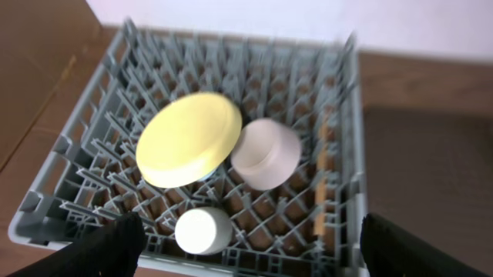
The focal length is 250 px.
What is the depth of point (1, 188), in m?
0.490
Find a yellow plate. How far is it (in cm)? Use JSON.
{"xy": [190, 134], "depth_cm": 37.7}
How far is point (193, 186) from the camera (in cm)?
45.5
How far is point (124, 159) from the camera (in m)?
0.495
